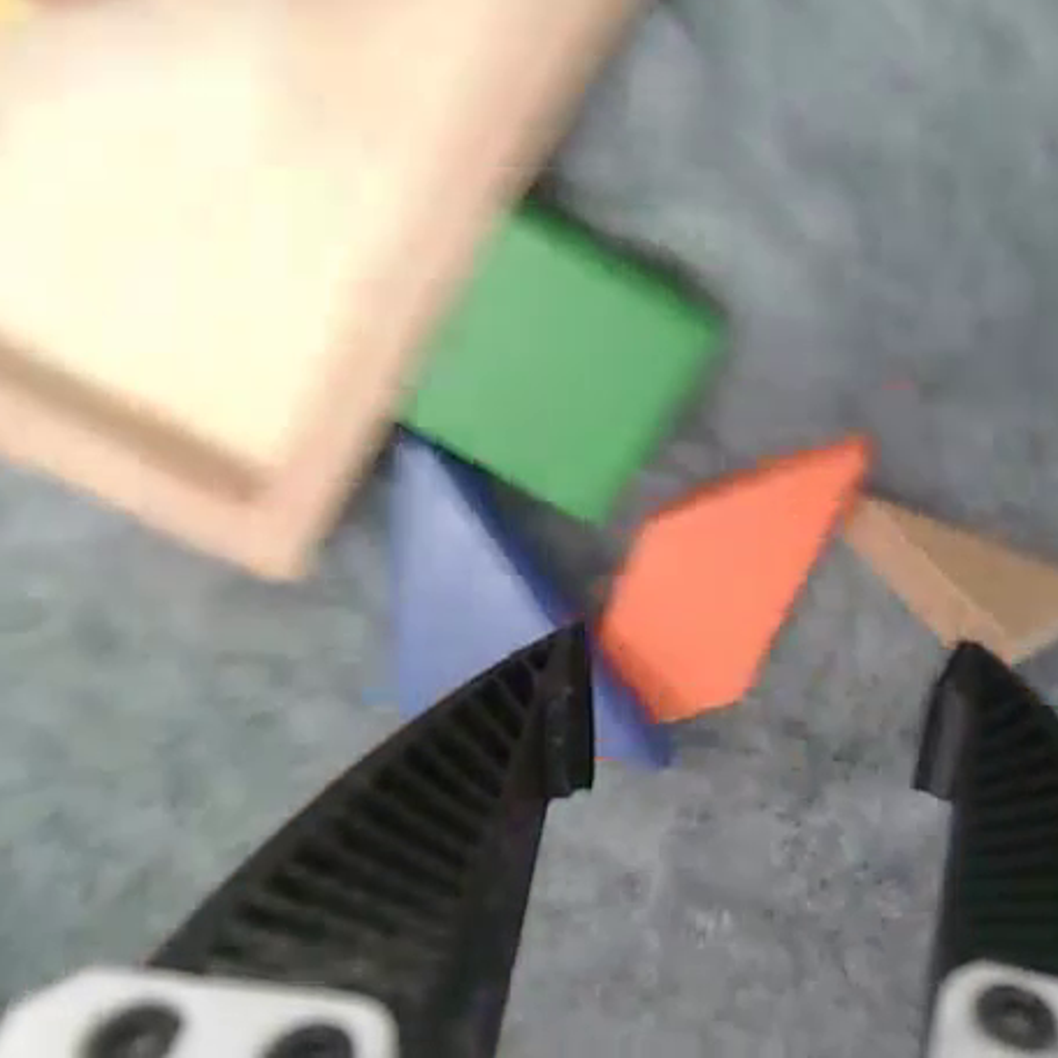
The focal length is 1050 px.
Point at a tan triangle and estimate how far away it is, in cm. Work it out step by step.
Location: (984, 583)
Edge pixels: (945, 646), (985, 534)
Apparent size = sqrt((985 - 945)^2 + (646 - 534)^2) = 119 px
Physical size ≈ 1.9 cm
Distance = focal length * physical size / apparent size = 1050 * 1.9 / 119 = 16.8 cm
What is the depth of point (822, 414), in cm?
16.0
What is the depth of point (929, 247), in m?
0.149
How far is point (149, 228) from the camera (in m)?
0.149
